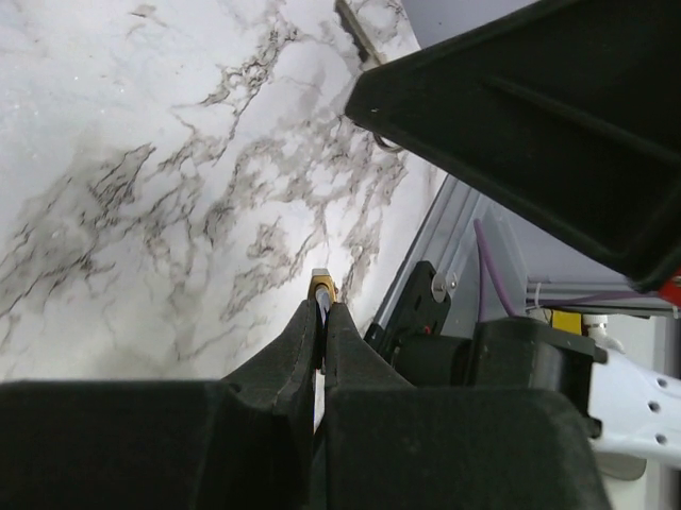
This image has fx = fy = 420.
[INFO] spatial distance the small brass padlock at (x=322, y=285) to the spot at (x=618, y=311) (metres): 0.576
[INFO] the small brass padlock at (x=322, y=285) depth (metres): 0.156
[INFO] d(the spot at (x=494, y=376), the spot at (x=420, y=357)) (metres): 0.072
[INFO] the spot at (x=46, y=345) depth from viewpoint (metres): 0.175
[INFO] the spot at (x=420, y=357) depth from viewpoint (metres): 0.336
